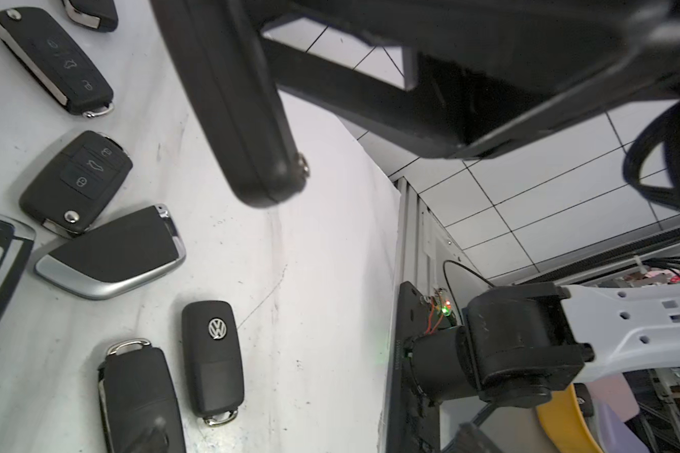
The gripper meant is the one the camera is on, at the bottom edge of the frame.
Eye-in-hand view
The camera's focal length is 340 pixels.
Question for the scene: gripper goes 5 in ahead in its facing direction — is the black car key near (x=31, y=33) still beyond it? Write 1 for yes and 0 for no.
1

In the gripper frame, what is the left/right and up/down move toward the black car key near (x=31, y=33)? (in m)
Move the gripper 0.160 m left and 0.101 m up.

